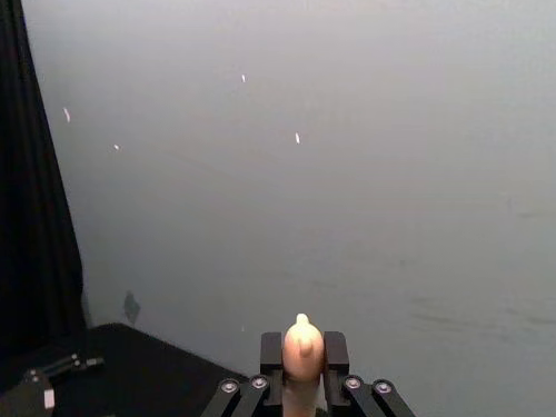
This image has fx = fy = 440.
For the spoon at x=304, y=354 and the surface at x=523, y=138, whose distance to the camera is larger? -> The surface at x=523, y=138
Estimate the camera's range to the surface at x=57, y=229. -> Approx. 98 centimeters
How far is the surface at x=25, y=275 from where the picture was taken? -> Approx. 100 centimeters
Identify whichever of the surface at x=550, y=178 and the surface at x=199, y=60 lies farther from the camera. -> The surface at x=199, y=60
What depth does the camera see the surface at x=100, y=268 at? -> Approx. 95 centimeters
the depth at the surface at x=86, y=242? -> Approx. 97 centimeters
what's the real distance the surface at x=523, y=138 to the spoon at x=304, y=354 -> Approx. 31 centimeters
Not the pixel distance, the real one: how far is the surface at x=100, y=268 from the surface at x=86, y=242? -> Approx. 7 centimeters
